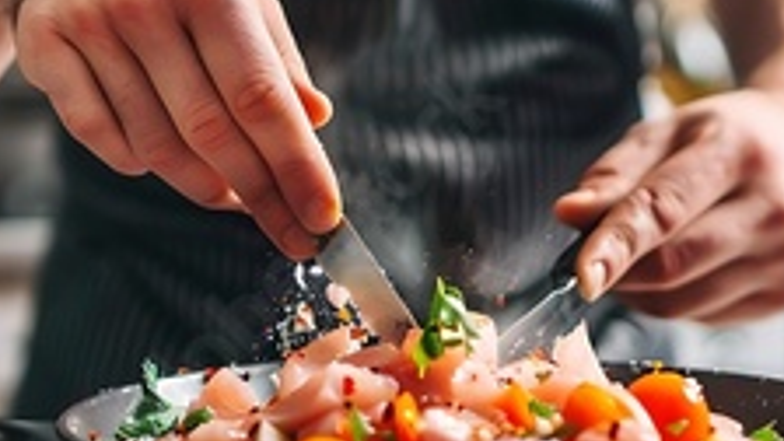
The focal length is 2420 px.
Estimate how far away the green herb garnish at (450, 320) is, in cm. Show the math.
Edges: (412, 356), (471, 320)
Physical size ~ 3.8 cm
Size in the image = sqrt((471 - 412)**2 + (356 - 320)**2) = 69 px
Distance = focal length * physical size / size in the image = 2420 * 3.8 / 69 = 133.3 cm
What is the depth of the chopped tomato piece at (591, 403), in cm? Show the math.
Edges: (561, 411), (629, 411)
Physical size ~ 3.4 cm
Size in the image = 629 - 561 = 68 px
Distance = focal length * physical size / size in the image = 2420 * 3.4 / 68 = 121.0 cm
